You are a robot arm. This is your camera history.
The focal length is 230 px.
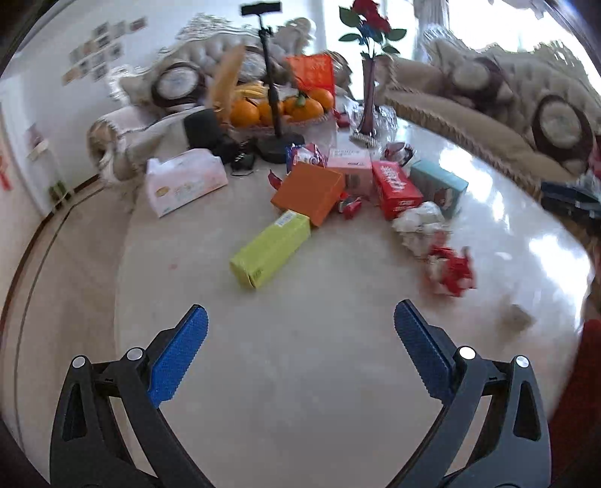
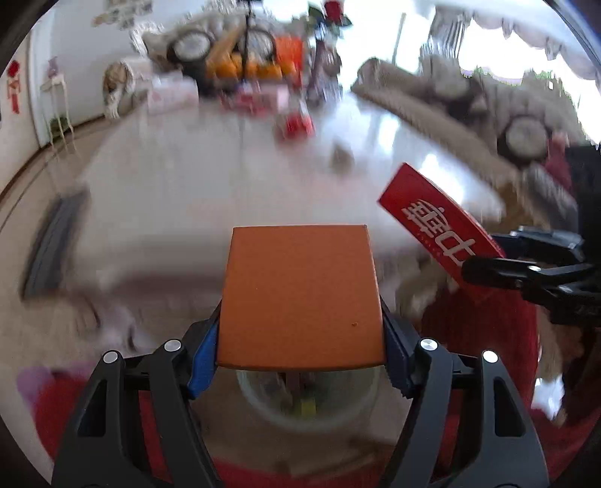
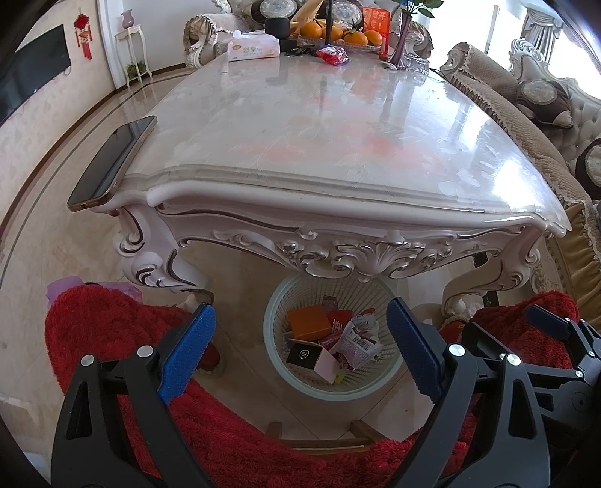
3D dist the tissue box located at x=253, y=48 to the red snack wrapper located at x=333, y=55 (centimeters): 20.8
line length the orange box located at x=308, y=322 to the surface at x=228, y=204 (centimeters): 29.6
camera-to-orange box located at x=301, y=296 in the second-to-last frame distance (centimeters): 9.3
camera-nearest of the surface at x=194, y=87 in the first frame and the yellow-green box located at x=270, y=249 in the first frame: yellow-green box located at x=270, y=249 in the first frame
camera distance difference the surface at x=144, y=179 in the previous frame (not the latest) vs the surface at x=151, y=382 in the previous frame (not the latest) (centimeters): 18.3
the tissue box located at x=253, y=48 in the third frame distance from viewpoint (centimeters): 42.9
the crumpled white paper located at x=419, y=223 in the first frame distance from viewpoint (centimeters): 22.0
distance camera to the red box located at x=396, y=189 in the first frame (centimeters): 26.7
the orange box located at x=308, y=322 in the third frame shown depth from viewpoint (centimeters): 42.1
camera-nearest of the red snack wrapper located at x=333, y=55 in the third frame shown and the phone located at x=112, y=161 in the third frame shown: phone
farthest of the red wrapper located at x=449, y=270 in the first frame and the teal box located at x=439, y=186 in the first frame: teal box
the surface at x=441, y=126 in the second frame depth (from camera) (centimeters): 88.8
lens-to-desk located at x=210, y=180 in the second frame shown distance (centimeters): 24.0
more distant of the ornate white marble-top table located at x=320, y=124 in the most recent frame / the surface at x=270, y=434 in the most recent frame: surface at x=270, y=434 in the most recent frame
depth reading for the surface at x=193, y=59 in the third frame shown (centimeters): 108.1
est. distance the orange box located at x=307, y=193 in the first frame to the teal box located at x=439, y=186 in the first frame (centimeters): 17.8
